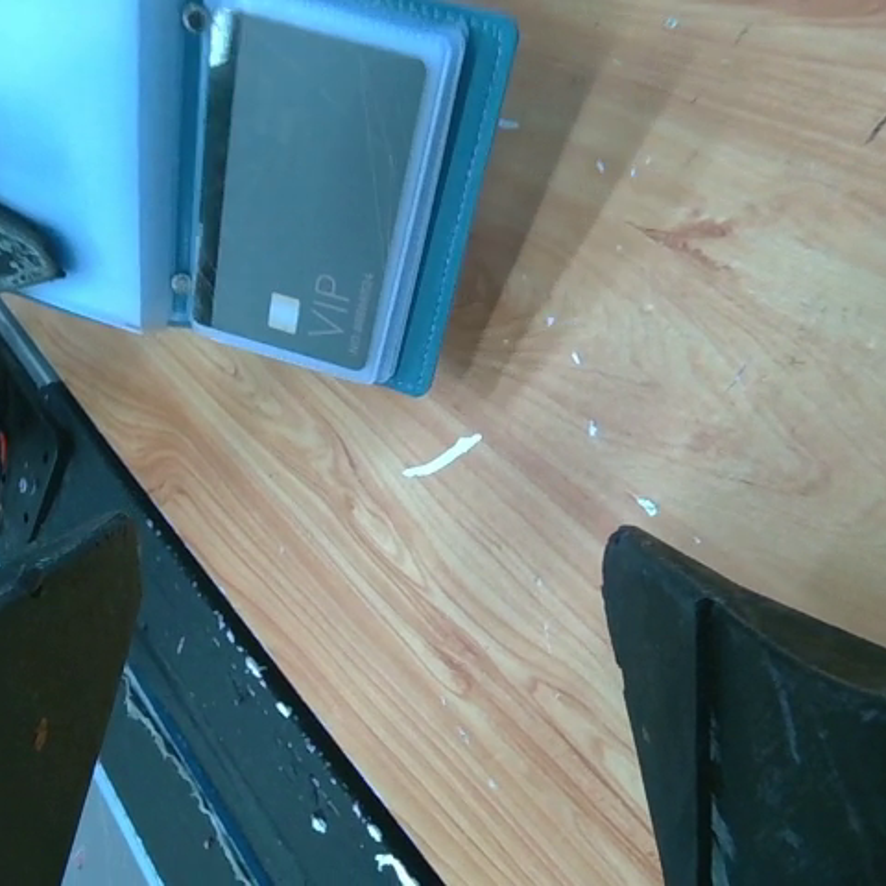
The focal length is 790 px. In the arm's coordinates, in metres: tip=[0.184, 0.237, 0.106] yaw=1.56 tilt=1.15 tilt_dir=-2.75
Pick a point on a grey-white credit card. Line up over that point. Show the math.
Grey-white credit card: pixel (331, 74)
Where the gripper would land: (602, 532)
Error right in the image: about -0.026 m
Error up in the image: about 0.111 m
Image right, in the arm's axes = (cos(yaw), sin(yaw)) = (cos(1.56), sin(1.56)) = (0.011, 1.000)
Image up, in the arm's axes = (-sin(yaw), cos(yaw)) = (-1.000, 0.011)
Move = error right * image right + error up * image up = -0.026 * (0.011, 1.000) + 0.111 * (-1.000, 0.011) = (-0.111, -0.025) m
Target = tip + move = (0.184, 0.237) + (-0.111, -0.025) = (0.073, 0.212) m
Distance to move = sqrt((-0.111)^2 + (-0.025)^2) = 0.114 m
Lined up already (within 0.02 m)? 0.114 >= 0.02, so no
